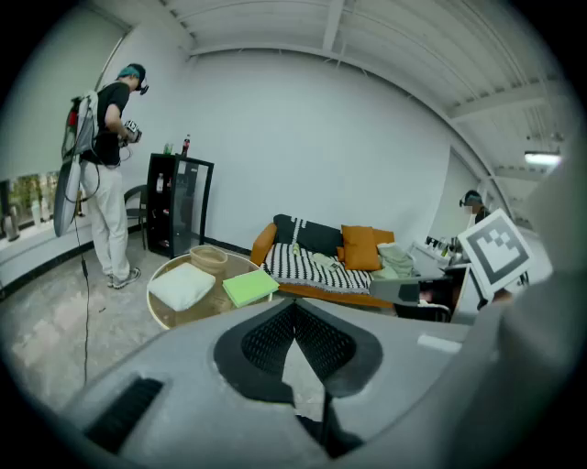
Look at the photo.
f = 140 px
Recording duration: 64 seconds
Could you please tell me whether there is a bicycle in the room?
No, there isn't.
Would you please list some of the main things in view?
Sofa, cushions, round table, black cabinet, people, gripper
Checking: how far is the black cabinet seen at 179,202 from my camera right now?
1056mm
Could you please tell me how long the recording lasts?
64 seconds
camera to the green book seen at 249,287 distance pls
627mm
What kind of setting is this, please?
An indoor room with white walls
